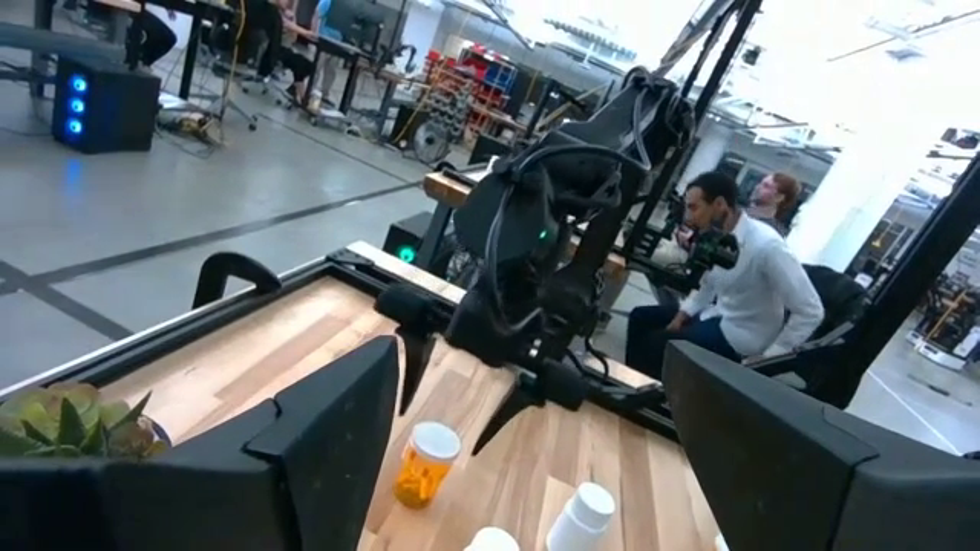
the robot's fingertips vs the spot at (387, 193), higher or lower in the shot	lower
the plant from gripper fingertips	0.299 metres
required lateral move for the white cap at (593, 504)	right
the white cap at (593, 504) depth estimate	0.442 metres
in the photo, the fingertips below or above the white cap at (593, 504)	above
